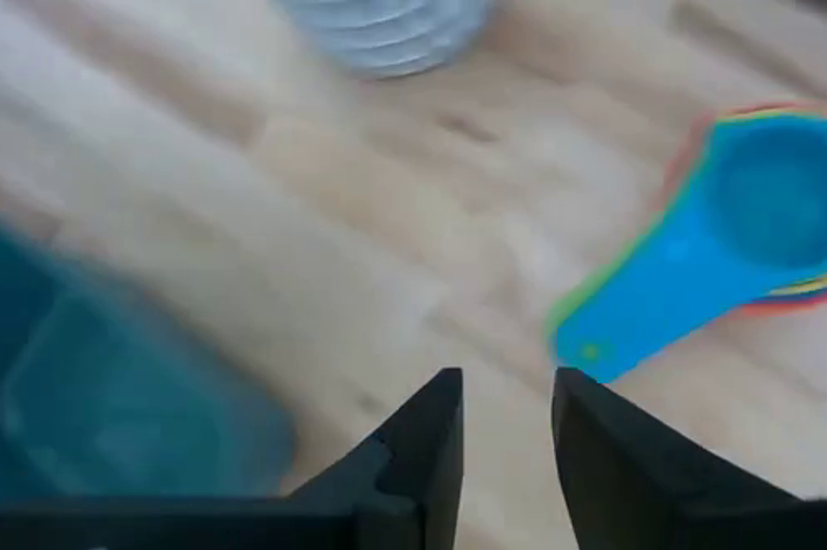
how far left or right do the fingers have to go to be in line with the basket near (73,380)
Roughly is fine. left 242 millimeters
How far must the end effector move forward until its tips are level with the basket near (73,380)? Roughly is fine. 186 millimeters
